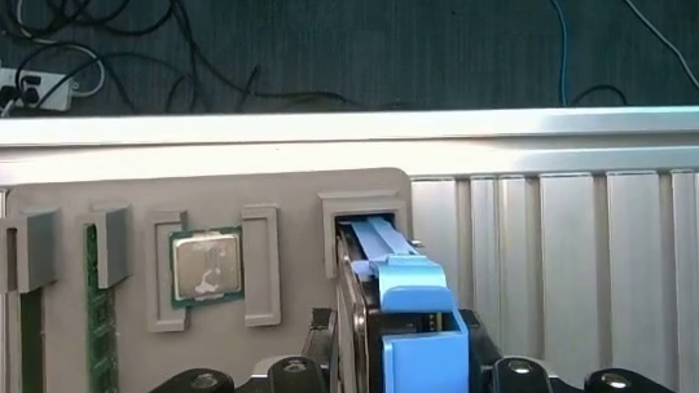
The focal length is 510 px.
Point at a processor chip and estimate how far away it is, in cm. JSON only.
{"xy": [207, 265], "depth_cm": 25.7}
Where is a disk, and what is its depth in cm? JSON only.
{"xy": [401, 261], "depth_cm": 14.1}
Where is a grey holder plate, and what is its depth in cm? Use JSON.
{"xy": [215, 195], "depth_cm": 26.7}
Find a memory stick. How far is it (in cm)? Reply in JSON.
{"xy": [101, 334], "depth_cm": 24.5}
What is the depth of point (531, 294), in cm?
28.7
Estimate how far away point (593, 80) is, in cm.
116.5
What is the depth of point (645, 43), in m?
1.180
